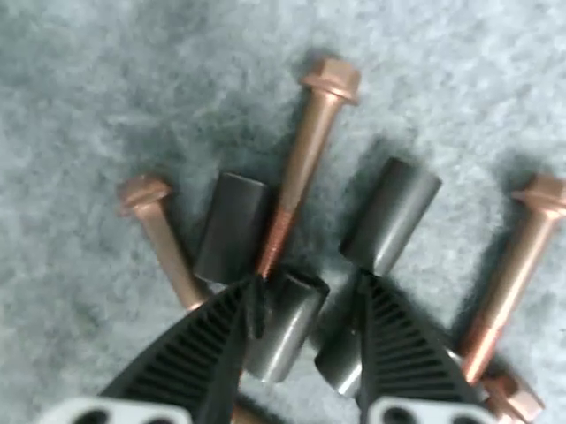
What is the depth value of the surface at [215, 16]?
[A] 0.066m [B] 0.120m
B
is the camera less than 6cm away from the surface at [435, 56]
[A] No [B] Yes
A
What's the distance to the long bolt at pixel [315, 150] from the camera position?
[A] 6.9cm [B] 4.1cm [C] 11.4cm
C
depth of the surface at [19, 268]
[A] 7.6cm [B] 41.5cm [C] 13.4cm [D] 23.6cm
C
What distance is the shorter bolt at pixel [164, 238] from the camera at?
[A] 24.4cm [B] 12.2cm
B
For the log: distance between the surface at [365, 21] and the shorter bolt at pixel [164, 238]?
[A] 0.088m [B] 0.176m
A
